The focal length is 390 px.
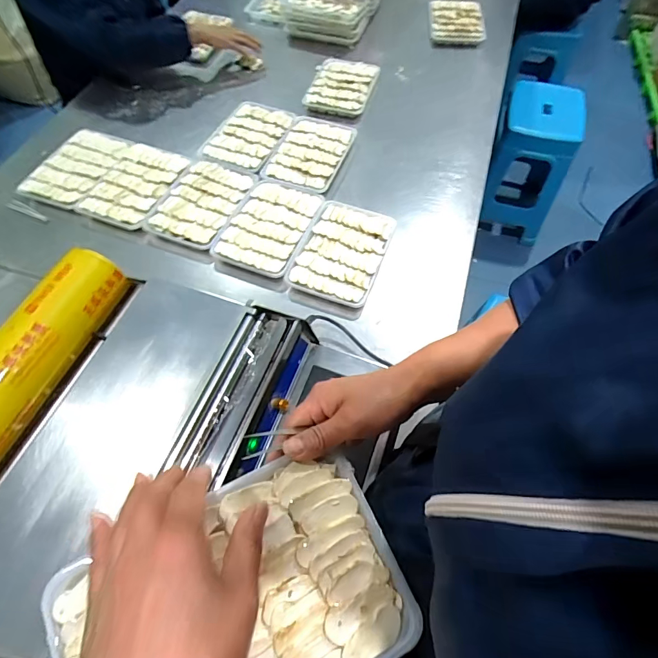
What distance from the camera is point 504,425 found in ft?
0.642

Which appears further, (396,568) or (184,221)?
(184,221)

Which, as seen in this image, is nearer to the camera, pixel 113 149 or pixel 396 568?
pixel 396 568

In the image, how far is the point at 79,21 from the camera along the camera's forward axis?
3.565ft

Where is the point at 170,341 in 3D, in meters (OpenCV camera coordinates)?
(-0.240, 0.019, 0.591)

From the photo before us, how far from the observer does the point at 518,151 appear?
1.437m

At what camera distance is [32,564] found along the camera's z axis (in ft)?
1.439

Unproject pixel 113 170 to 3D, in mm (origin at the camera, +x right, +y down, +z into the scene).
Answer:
(-485, -357, 880)

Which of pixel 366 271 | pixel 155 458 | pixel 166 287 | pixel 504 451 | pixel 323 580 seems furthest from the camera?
pixel 366 271

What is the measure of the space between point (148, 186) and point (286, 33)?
0.767 m

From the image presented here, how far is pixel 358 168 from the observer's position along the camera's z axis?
874 millimetres

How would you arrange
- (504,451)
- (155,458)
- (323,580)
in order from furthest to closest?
(155,458) > (323,580) > (504,451)

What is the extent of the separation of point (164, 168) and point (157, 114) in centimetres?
26.7

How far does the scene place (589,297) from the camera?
21.5cm

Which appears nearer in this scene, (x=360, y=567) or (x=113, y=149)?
(x=360, y=567)

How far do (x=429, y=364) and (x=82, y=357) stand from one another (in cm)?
53.3

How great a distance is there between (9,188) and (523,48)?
2.099 metres

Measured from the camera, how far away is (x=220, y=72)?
1.164 m

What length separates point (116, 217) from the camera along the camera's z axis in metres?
0.824

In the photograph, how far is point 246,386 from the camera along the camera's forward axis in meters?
0.541

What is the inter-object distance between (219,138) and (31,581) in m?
0.902

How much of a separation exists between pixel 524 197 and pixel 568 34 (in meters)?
0.884

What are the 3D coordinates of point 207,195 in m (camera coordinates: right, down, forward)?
(-0.260, -0.286, 0.835)
